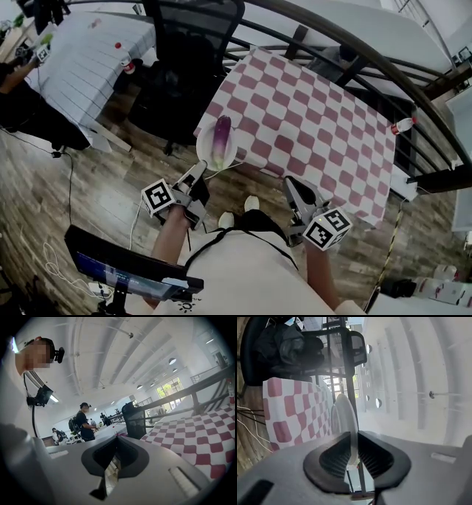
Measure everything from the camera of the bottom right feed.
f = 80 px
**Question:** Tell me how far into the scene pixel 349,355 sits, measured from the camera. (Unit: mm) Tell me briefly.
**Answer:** Along the camera's viewing axis, pixel 349,355 is 644 mm out.

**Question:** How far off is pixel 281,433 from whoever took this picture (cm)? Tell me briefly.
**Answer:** Looking through the camera, pixel 281,433 is about 25.9 cm away.

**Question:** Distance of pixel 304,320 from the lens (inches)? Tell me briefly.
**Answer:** Looking through the camera, pixel 304,320 is about 13.6 in away.

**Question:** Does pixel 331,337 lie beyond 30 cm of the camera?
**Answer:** yes

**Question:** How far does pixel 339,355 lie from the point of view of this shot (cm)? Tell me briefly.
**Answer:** The depth of pixel 339,355 is 64.3 cm.

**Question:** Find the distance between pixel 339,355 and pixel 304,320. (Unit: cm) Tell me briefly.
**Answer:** The direct distance between pixel 339,355 and pixel 304,320 works out to 44.6 cm.

